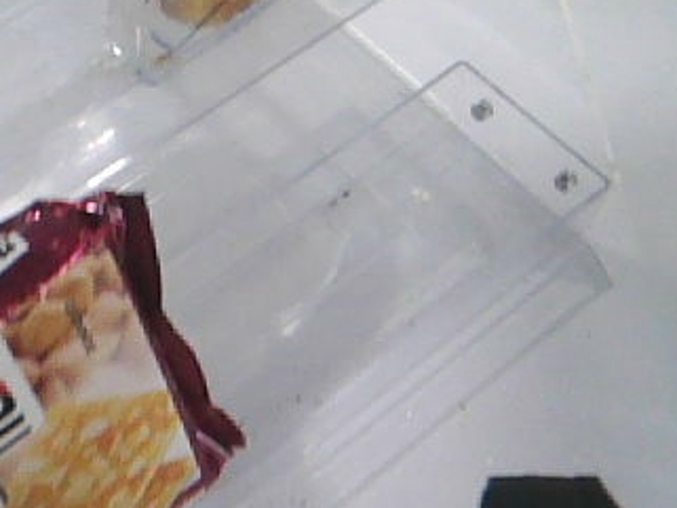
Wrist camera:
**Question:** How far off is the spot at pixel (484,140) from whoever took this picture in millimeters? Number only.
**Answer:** 444

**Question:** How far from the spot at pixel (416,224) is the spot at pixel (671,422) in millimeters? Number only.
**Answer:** 119

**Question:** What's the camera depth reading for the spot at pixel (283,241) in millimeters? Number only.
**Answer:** 412

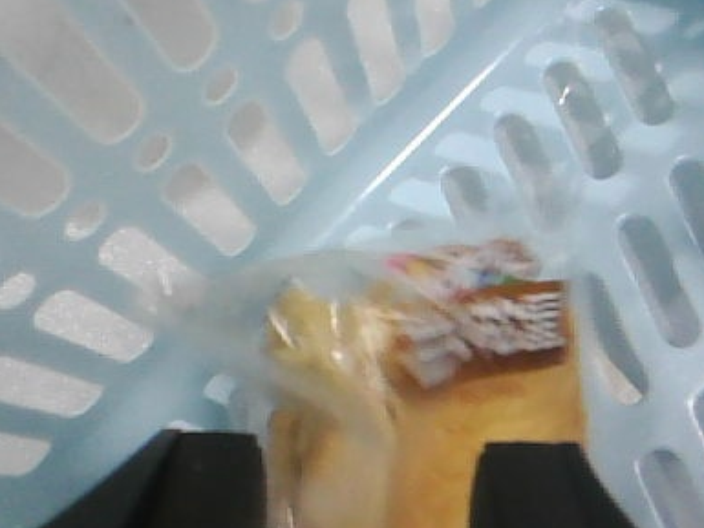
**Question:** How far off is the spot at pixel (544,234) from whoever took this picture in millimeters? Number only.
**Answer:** 254

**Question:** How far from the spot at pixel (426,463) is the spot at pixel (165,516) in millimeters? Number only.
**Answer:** 82

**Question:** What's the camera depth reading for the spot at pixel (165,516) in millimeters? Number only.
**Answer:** 98

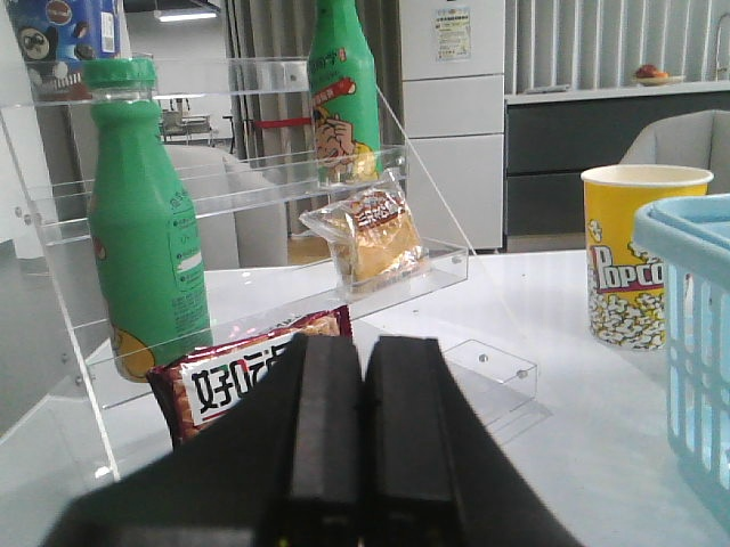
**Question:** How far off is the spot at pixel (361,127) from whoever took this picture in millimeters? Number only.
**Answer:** 528

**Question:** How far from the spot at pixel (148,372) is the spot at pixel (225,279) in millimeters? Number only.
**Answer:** 581

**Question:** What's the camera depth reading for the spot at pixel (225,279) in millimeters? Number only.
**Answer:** 913

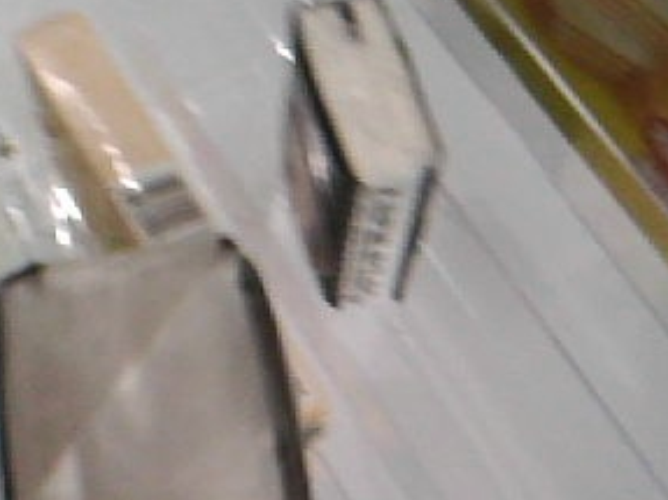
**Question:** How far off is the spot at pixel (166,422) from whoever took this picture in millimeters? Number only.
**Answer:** 92

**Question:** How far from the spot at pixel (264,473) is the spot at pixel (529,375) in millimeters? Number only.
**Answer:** 347

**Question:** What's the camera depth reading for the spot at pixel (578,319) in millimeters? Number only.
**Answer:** 443

